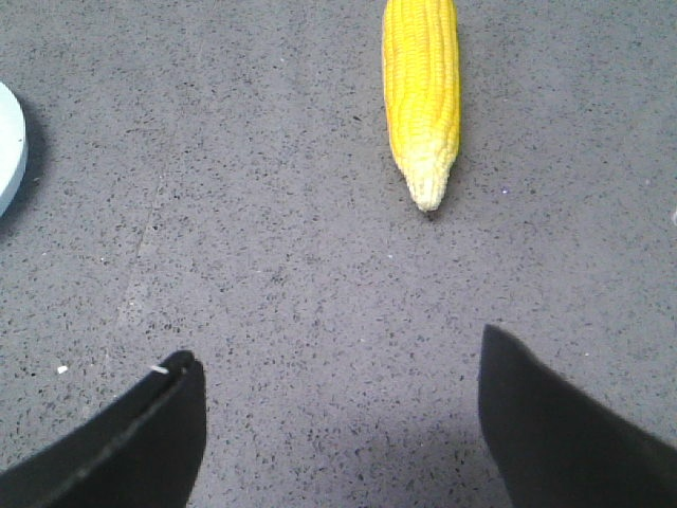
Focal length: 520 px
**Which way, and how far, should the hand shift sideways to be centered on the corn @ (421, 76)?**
1.9 in right

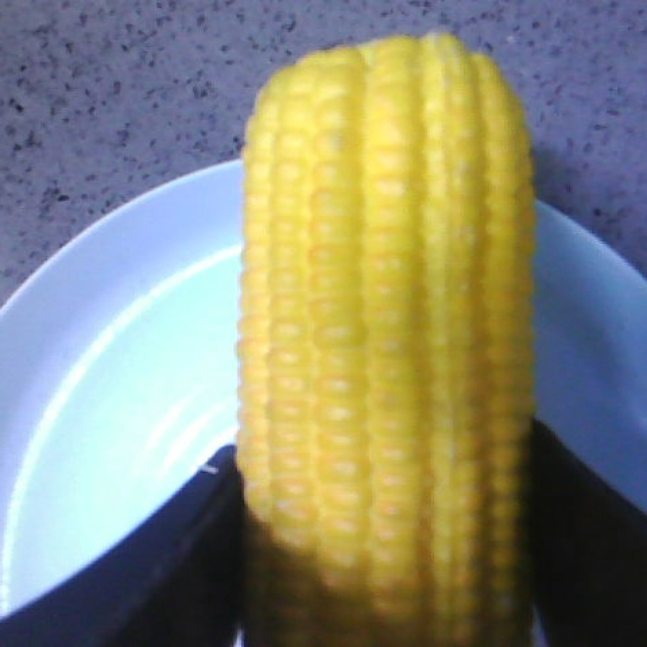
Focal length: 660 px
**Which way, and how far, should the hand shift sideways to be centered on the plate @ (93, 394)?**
2.9 in left

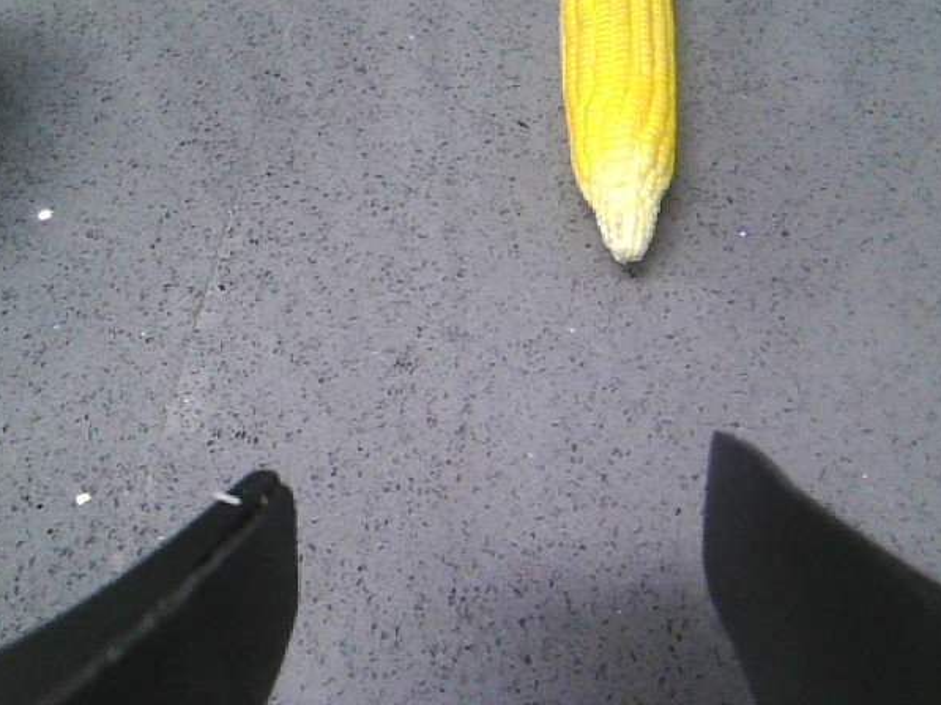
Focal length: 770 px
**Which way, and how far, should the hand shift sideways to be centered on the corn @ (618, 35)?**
1.9 in right

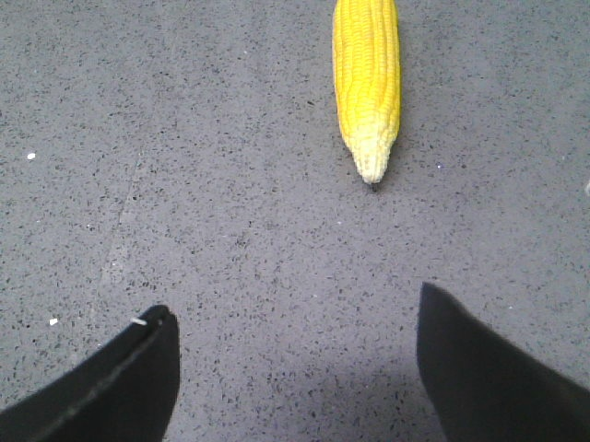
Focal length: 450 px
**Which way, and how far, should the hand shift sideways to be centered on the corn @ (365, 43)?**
1.9 in right

